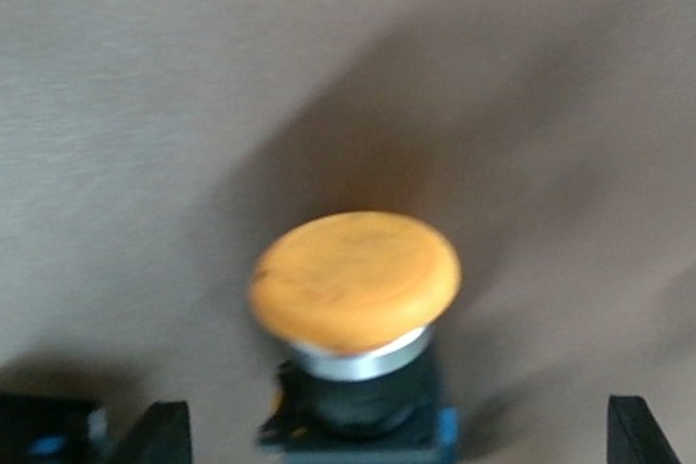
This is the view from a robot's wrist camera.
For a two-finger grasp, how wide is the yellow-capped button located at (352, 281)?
3.8 cm
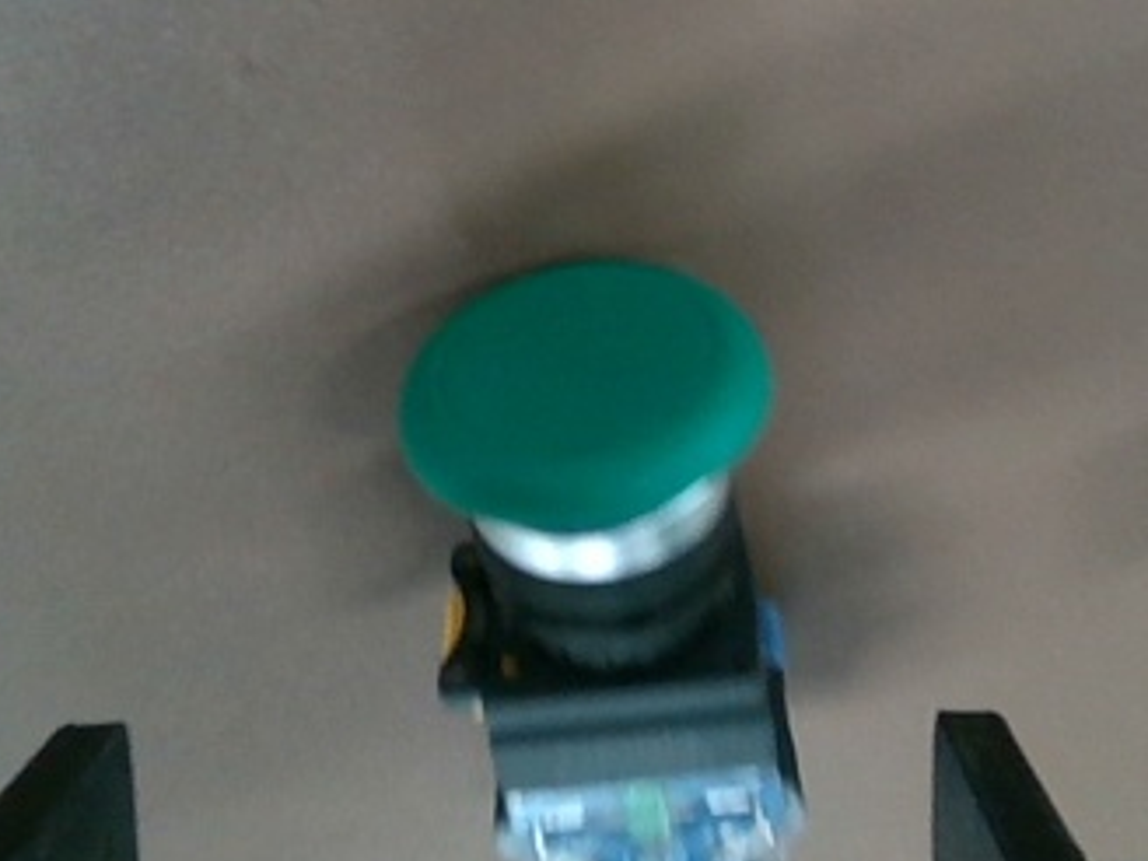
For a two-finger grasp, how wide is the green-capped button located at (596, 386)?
3.7 cm
